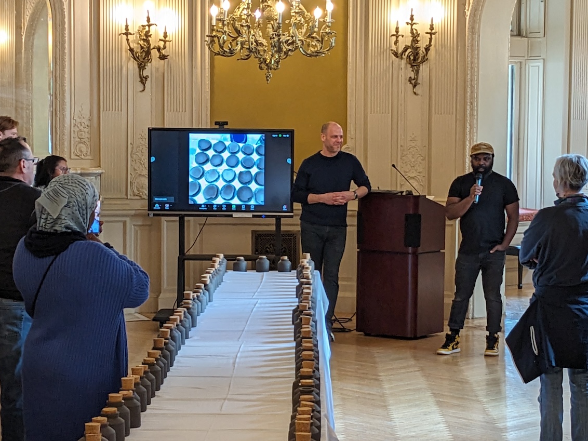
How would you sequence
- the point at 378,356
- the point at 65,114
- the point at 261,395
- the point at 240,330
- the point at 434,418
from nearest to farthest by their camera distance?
1. the point at 261,395
2. the point at 240,330
3. the point at 434,418
4. the point at 378,356
5. the point at 65,114

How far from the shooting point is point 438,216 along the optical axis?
30.3 feet

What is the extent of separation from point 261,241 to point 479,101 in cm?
245

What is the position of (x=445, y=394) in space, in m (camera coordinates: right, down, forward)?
(1.00, 1.15, 7.13)

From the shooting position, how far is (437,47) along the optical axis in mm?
10171

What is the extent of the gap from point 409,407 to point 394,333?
7.97 feet

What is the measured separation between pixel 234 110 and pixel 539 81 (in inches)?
212

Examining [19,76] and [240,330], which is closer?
[240,330]

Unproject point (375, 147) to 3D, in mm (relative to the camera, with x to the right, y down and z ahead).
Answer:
(774, -692, 10322)

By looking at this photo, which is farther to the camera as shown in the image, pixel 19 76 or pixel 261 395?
pixel 19 76

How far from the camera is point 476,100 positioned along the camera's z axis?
33.3 ft

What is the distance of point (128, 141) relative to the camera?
10.2 meters

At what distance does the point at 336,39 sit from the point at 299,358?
7.29 metres

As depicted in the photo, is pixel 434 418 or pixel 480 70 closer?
pixel 434 418

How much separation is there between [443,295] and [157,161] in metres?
2.74

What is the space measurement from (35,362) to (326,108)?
7.04 meters

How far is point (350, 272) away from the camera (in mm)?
10507

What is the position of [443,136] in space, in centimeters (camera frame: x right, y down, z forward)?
(140, -79, 1019)

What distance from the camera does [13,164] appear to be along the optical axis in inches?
189

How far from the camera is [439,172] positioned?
1023 centimetres

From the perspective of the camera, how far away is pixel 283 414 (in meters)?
3.10

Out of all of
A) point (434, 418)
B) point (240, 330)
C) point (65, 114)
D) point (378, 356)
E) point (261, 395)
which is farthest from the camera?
point (65, 114)

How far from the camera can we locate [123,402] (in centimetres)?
291
